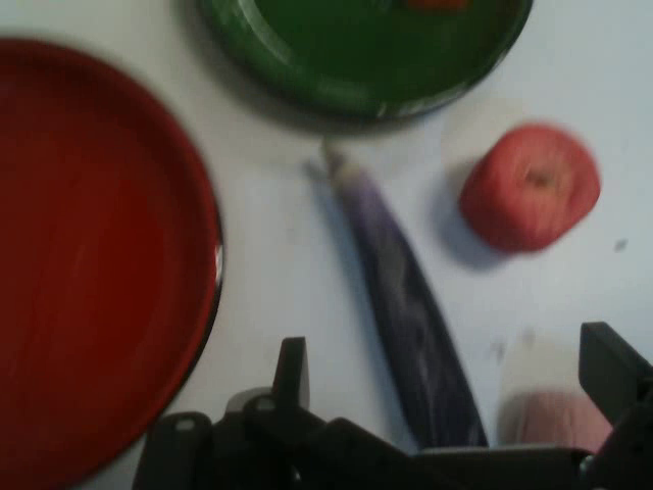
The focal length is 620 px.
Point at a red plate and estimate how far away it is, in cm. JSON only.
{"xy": [109, 244], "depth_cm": 36.3}
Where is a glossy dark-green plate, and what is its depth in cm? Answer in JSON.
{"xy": [370, 58], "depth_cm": 39.9}
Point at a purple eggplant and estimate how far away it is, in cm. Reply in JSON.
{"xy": [441, 412], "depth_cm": 34.1}
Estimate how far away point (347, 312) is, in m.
0.38
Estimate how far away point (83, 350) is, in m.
0.35
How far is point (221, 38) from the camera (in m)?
0.37
